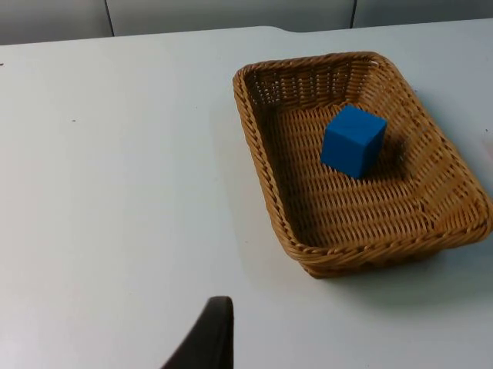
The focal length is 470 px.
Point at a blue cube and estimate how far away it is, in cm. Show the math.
Position in the image: (352, 141)
Edge pixels: (340, 171), (364, 111)
Size in the image = √((364 − 340)² + (171 − 111)²) = 65 px
Actual size ≈ 7.0 cm
Depth = focal length × actual size ÷ size in the image = 470 × 7.0 ÷ 65 = 50.6 cm
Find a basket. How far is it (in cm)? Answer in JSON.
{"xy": [260, 162], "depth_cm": 46.7}
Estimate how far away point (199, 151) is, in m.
0.575
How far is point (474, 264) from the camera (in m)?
0.465
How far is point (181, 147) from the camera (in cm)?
58.0
